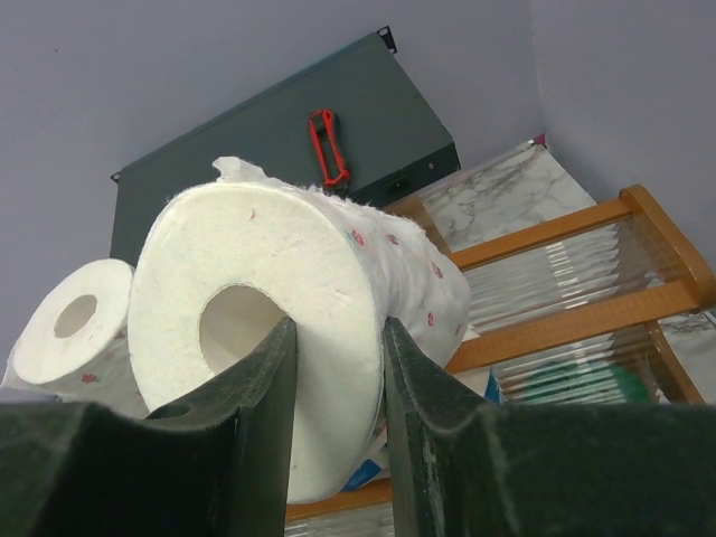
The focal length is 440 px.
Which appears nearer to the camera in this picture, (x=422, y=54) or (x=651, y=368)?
(x=651, y=368)

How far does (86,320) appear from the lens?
0.337 metres

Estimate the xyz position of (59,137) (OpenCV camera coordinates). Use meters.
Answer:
(-0.447, -0.199, 0.645)

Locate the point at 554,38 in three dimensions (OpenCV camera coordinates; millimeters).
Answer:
(288, -346, 647)

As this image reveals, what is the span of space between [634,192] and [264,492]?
1.094ft

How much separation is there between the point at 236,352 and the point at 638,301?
265mm

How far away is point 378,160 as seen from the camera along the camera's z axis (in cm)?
47.4

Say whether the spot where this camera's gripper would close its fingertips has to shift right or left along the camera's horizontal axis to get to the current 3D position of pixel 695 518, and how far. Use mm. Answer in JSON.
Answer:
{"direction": "right", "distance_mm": 28}

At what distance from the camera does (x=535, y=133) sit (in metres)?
0.834

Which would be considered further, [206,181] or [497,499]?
[206,181]

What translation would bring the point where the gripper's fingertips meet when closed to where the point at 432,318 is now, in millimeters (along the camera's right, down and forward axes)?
(34, -1, 24)

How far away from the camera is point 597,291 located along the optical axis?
1.079 feet

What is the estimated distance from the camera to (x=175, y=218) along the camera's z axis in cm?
15.5

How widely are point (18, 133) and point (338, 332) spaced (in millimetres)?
730

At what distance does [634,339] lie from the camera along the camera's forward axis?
1.330 ft

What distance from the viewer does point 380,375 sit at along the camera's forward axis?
0.132 metres

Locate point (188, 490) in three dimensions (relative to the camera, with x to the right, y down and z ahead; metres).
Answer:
(-0.021, 0.027, 0.054)

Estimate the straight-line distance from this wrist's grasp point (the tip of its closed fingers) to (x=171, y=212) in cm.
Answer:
7.4

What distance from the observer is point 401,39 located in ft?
2.143

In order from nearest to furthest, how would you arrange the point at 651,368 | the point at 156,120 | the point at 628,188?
1. the point at 628,188
2. the point at 651,368
3. the point at 156,120

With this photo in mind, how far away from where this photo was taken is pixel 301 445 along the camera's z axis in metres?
0.141

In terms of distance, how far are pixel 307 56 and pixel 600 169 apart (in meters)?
0.488

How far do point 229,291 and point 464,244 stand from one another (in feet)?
2.105

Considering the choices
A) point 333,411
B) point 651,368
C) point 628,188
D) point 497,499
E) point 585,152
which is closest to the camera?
point 497,499

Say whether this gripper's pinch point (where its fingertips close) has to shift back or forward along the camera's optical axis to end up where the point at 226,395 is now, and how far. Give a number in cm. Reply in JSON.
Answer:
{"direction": "back", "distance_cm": 6.5}

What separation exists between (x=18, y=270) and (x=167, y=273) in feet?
2.753

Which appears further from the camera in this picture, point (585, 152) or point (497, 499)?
point (585, 152)
